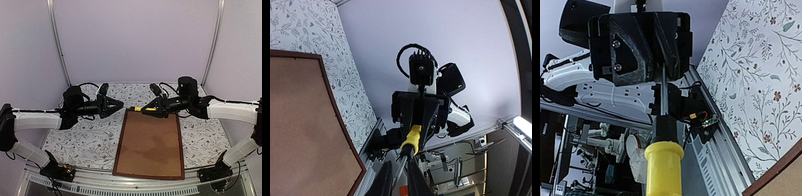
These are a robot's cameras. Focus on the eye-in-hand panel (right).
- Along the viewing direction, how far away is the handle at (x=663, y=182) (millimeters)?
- 85 mm
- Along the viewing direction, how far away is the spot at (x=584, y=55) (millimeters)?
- 374 mm
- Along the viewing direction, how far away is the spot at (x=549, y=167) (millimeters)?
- 4700 mm
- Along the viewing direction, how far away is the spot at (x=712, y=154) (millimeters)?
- 508 mm
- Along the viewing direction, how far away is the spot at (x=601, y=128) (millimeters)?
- 1364 mm
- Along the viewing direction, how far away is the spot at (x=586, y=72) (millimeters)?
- 365 mm
